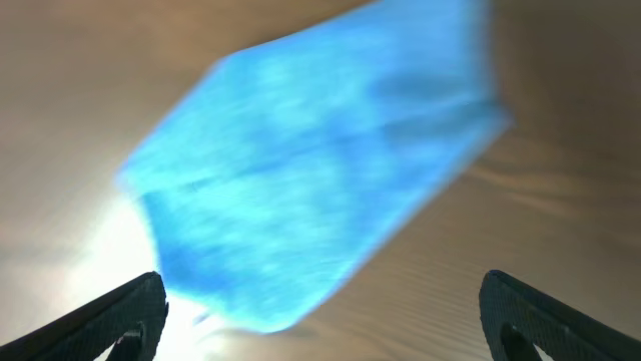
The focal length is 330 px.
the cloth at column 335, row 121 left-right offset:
Right: 1.3 cm.
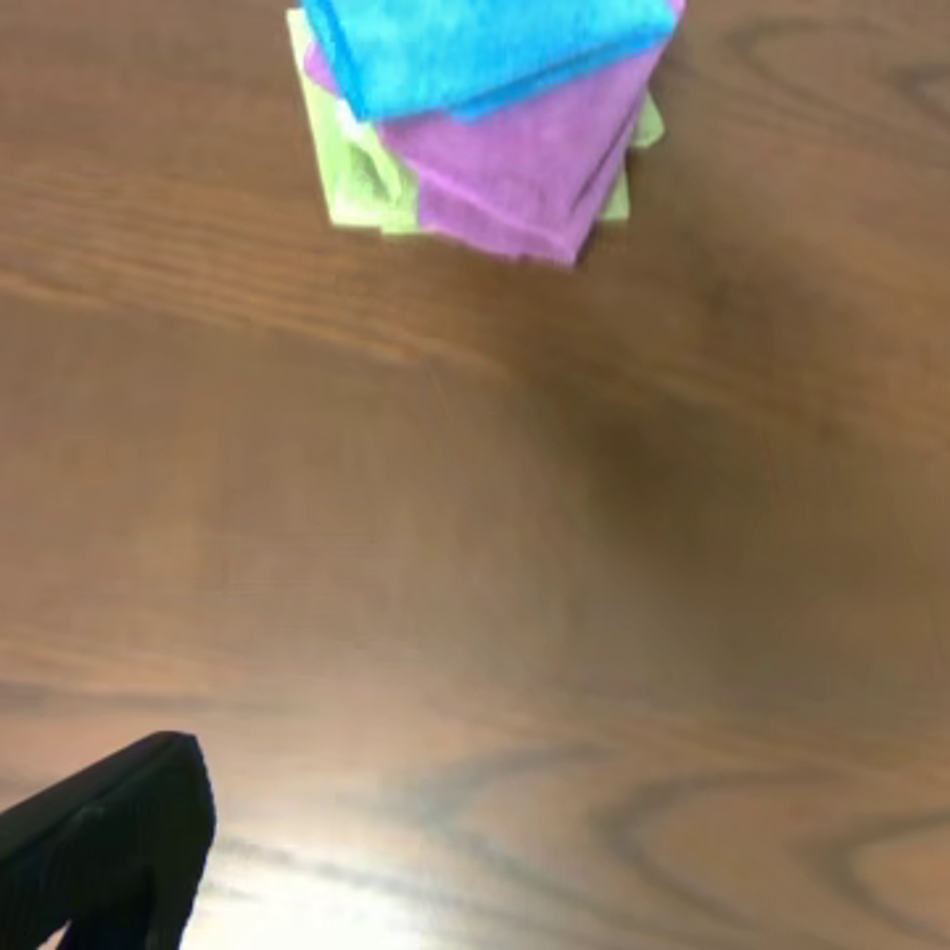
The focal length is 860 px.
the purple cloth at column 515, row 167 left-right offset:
Left: 3.8 cm.
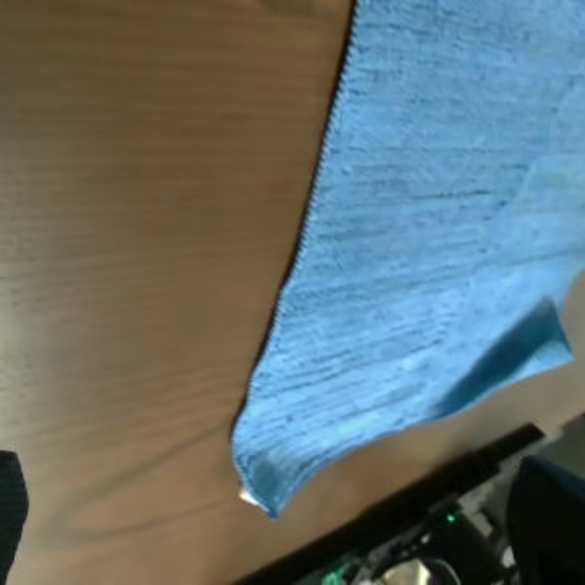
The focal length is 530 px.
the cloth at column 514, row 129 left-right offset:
Right: 12.2 cm.
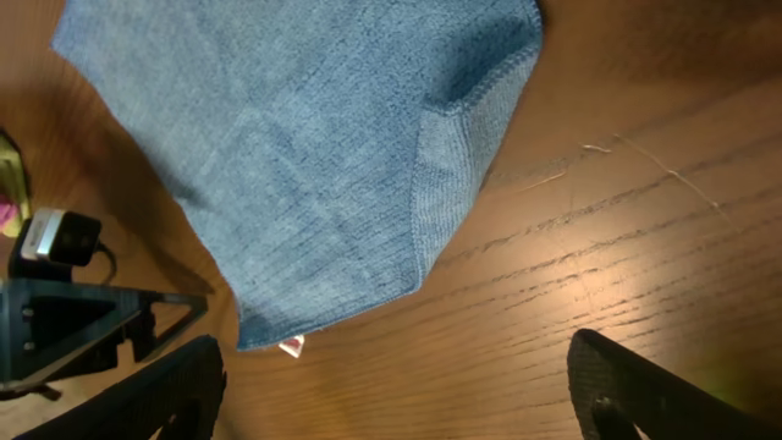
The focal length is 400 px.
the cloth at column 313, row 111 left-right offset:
Left: 4.2 cm.
